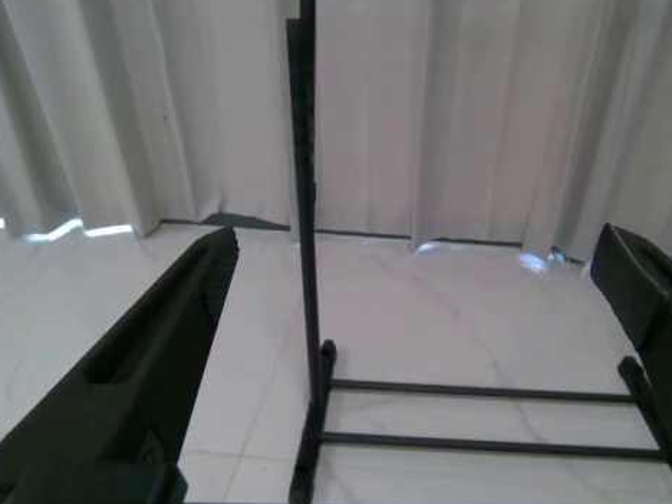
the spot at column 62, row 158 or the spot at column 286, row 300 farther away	the spot at column 62, row 158
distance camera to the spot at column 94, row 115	4.9 ft
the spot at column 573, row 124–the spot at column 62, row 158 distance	5.1 ft
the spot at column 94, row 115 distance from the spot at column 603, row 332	5.3 ft
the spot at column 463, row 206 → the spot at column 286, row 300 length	2.2 ft
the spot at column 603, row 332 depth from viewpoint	3.8 ft
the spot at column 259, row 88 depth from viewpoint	4.6 ft
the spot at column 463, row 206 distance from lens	5.0 ft
